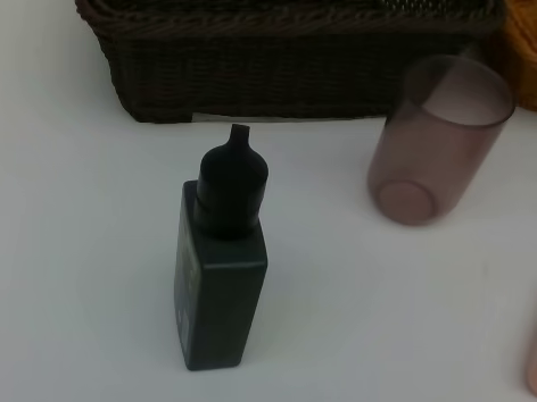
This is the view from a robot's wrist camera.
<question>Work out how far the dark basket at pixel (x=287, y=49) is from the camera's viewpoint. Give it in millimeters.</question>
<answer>The camera is 481 mm from the dark basket at pixel (x=287, y=49).</answer>
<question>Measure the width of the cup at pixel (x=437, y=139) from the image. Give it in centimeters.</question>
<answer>6.5 cm or so.</answer>
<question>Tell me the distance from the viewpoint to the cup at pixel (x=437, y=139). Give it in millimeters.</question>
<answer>That's 427 mm.</answer>
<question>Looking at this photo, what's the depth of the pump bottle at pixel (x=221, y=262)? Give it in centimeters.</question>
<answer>33.0 cm or so.</answer>
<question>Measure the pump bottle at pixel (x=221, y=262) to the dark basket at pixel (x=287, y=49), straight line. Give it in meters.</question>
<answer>I'd say 0.220 m.</answer>
